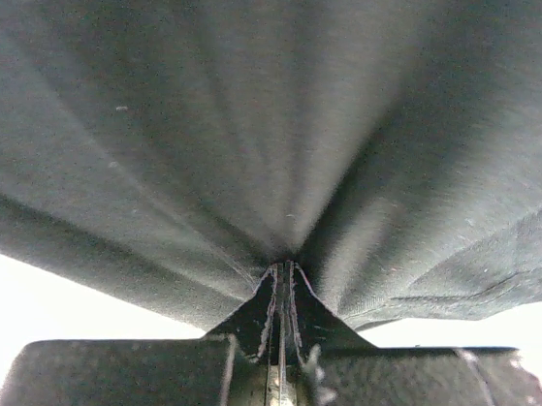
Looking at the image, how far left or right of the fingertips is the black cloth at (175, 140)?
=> Left: 0.025 m.
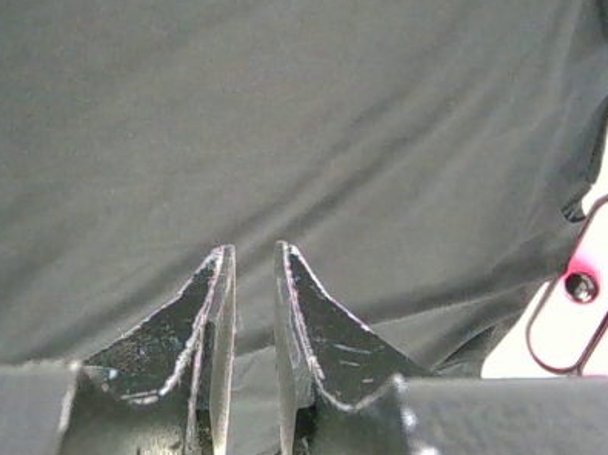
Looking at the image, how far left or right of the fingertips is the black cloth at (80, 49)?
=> Left: 0.067 m.
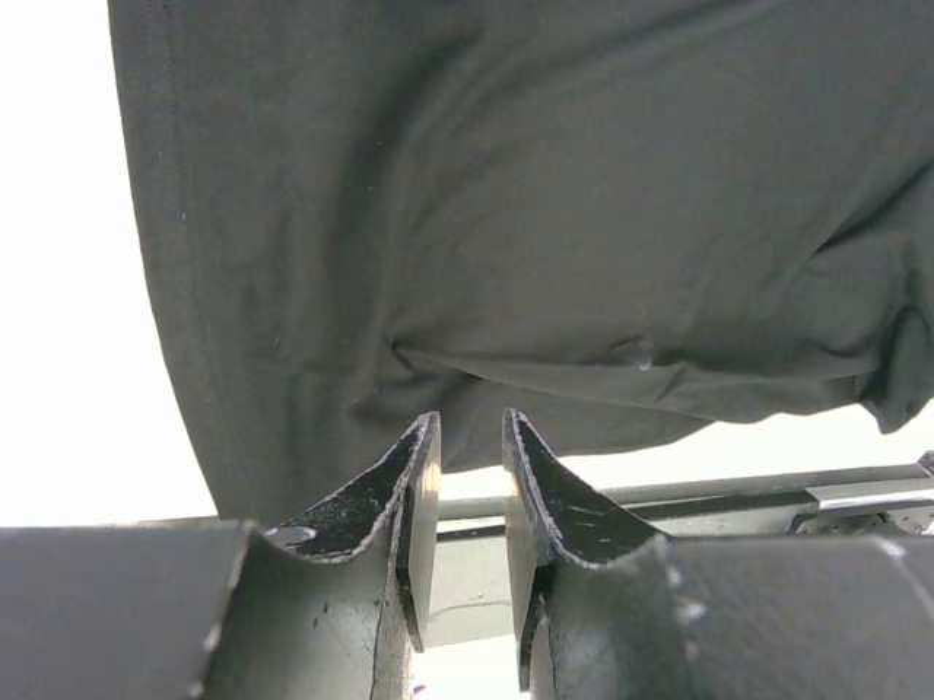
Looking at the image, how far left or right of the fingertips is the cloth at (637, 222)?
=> Right: 0.098 m.
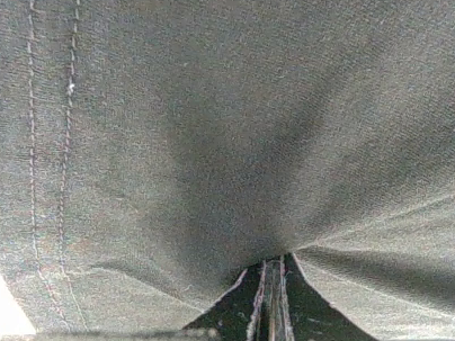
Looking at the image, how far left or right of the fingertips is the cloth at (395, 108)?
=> Right: 0.029 m.
